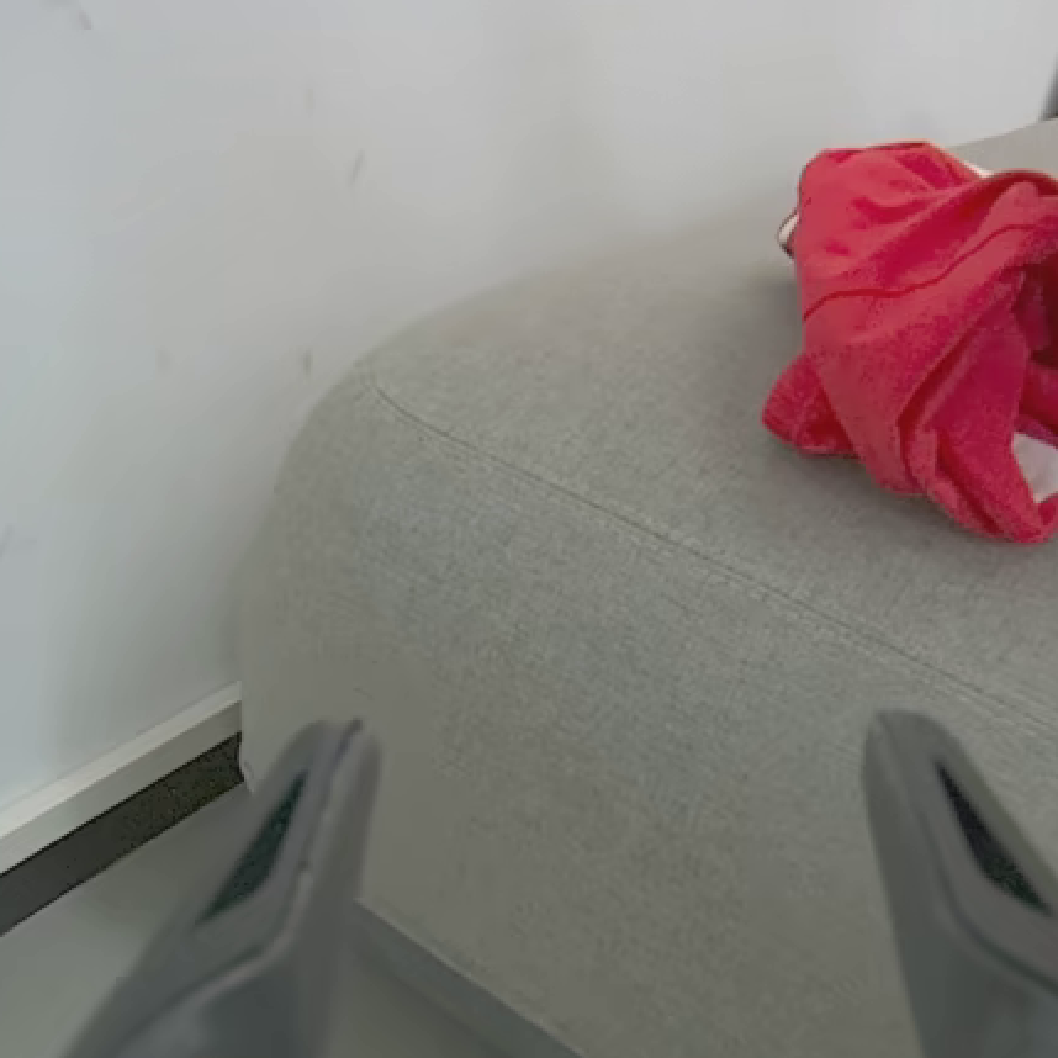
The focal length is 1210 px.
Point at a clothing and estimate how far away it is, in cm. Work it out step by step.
Position in the image: (990, 363)
Endpoints: (948, 514), (1039, 176)
Size in the image = √((1039 - 948)² + (514 - 176)²) = 350 px
Actual size ≈ 10.7 cm
Distance = focal length × actual size / size in the image = 1210 × 10.7 / 350 = 37.0 cm
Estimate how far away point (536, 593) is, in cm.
42.3
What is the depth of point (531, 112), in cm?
68.5
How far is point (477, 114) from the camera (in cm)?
64.9
